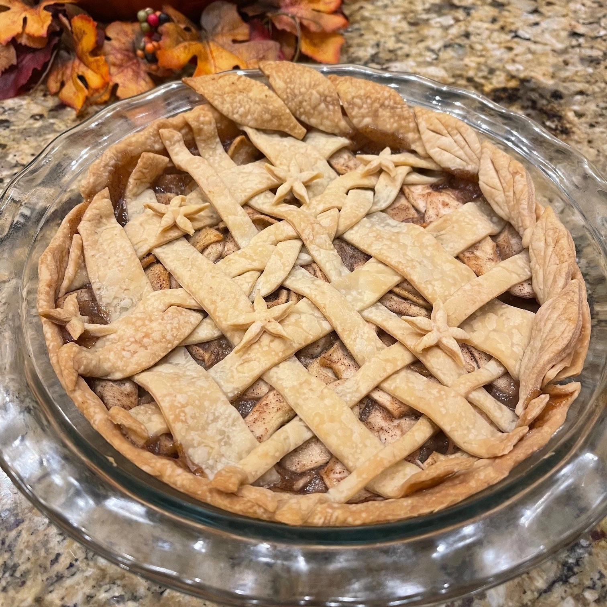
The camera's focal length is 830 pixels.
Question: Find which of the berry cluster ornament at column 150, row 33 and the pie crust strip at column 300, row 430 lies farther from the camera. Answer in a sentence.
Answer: Measured from the camera, the farther of the berry cluster ornament at column 150, row 33 and the pie crust strip at column 300, row 430 is the berry cluster ornament.

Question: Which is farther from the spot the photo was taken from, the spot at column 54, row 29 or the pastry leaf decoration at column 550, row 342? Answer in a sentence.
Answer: Between the spot at column 54, row 29 and the pastry leaf decoration at column 550, row 342, the more distant from the lens is the spot at column 54, row 29.

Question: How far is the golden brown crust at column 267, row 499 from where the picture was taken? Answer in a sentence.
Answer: The photo places the golden brown crust at column 267, row 499 at a depth of 32.2 cm.

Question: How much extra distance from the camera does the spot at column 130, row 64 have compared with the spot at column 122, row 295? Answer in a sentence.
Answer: Compared with the spot at column 122, row 295, the spot at column 130, row 64 is farther from the lens by 12.0 cm.

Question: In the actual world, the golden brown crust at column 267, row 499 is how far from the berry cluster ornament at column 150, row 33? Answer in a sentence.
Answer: In the real scene, the golden brown crust at column 267, row 499 and the berry cluster ornament at column 150, row 33 are separated by 30.6 cm, point to point.

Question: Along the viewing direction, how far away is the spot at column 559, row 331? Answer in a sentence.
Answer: The distance from the camera to the spot at column 559, row 331 comes out to 35.6 cm.

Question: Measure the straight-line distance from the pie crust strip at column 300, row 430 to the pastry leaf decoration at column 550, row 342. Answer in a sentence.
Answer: Measured in 3D, the distance from the pie crust strip at column 300, row 430 to the pastry leaf decoration at column 550, row 342 is 11.4 cm.

